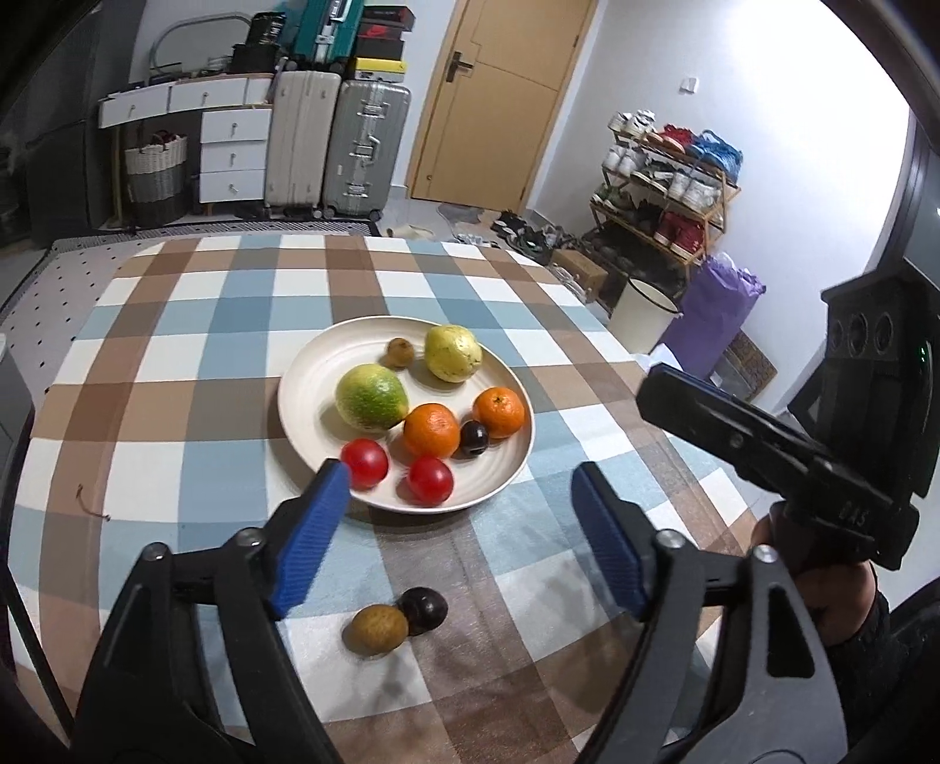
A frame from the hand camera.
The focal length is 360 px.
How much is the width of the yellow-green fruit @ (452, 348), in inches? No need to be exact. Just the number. 2
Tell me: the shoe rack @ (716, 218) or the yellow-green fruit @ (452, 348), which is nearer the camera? yellow-green fruit
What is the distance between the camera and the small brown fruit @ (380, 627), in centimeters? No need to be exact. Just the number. 14
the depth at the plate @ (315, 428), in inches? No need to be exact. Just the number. 10
